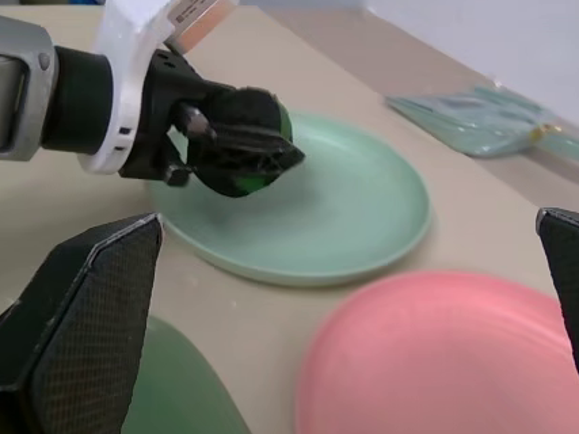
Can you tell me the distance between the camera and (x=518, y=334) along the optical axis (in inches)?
11.75

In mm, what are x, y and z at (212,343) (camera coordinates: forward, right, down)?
(270, -38, 63)

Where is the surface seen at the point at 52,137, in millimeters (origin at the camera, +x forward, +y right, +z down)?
(245, -109, -36)

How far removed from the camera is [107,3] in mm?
251

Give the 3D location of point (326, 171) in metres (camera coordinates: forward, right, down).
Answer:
(0.412, 0.028, -0.035)

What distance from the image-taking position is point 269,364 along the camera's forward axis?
0.265m

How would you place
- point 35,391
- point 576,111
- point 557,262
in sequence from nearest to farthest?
1. point 35,391
2. point 557,262
3. point 576,111

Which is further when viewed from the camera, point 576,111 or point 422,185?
point 576,111

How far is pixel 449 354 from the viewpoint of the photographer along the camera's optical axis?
28.2cm

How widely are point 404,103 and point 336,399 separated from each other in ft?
1.178

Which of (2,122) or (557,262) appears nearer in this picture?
(557,262)

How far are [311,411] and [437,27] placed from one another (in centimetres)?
59.9

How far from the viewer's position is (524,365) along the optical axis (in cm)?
28.2

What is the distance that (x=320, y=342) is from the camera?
0.268m

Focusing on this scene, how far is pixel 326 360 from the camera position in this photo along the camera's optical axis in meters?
0.264

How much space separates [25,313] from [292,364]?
214 mm

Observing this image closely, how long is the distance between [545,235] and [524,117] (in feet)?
1.570

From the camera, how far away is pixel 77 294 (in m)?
0.067

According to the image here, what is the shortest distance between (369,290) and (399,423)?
0.248 ft

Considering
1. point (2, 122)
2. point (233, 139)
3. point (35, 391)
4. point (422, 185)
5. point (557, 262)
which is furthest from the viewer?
point (422, 185)

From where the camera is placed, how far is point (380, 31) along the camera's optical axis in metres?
0.751

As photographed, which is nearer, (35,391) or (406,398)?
(35,391)

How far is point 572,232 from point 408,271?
24.9 cm
